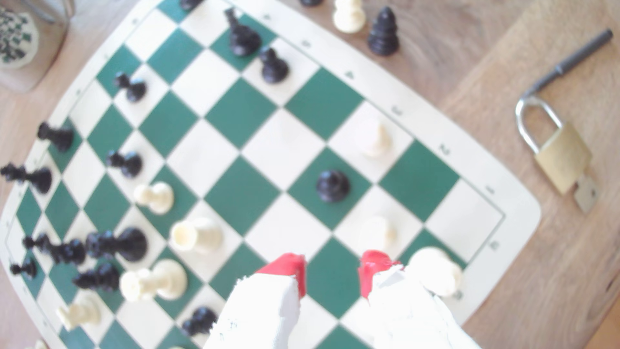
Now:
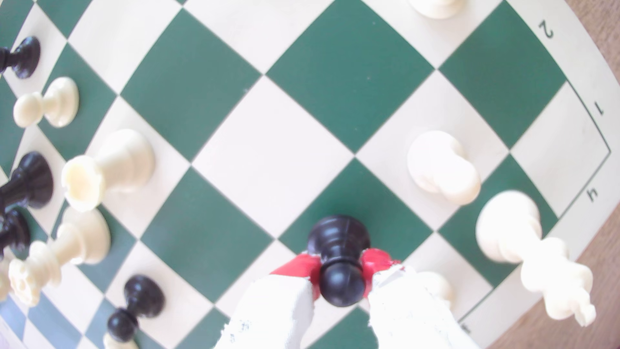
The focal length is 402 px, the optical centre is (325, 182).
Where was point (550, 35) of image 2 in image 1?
[447, 152]
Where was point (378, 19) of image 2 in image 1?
[343, 159]
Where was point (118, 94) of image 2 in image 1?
[201, 198]
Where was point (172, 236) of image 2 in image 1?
[229, 281]
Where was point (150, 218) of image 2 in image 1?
[216, 270]
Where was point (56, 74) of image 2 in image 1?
[158, 180]
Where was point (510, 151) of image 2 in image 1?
[424, 225]
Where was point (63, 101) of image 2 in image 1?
[164, 197]
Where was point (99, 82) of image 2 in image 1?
[189, 190]
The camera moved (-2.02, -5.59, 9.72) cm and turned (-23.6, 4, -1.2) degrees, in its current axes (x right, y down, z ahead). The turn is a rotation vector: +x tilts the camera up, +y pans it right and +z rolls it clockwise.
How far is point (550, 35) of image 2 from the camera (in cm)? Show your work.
In image 1: (447, 152)
Lens distortion: too large to triangulate
Estimated depth ≈ 10.8 cm
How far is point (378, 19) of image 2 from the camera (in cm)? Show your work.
In image 1: (343, 159)
Lens distortion: too large to triangulate
Estimated depth ≈ 11.1 cm
